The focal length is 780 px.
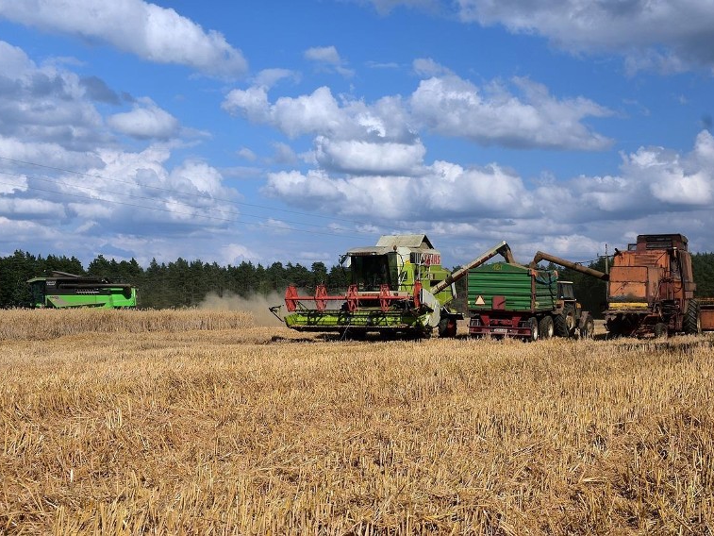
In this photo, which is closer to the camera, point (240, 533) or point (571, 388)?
point (240, 533)

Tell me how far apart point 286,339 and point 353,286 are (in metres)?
3.33

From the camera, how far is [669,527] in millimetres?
4759

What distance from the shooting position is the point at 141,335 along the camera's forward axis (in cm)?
2771

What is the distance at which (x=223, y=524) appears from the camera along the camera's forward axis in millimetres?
4793

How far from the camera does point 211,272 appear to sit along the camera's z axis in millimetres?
73762

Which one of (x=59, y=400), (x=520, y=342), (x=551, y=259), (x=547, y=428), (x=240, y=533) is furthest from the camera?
(x=551, y=259)

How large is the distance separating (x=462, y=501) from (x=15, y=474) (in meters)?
3.69

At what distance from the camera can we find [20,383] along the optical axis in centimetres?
1032

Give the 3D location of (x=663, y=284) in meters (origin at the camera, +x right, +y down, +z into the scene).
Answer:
(8.55, 0.46, 21.60)

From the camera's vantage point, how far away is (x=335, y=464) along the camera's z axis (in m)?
6.26

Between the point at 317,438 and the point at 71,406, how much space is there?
3453mm

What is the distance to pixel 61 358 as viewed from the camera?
54.3 ft

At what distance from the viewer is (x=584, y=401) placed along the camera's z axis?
8.94 meters

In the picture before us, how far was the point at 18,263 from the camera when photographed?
63028 millimetres

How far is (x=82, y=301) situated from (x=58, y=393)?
1088 inches

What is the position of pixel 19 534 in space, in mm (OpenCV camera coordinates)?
(-2168, 1712, 5065)

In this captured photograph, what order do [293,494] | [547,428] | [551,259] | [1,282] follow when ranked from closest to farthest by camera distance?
[293,494] → [547,428] → [551,259] → [1,282]

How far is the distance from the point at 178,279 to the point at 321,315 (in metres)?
48.6

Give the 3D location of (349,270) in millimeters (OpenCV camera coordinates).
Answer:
(-220, 71, 22948)

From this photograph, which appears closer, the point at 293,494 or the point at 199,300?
the point at 293,494

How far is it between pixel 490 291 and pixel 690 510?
16.1 meters
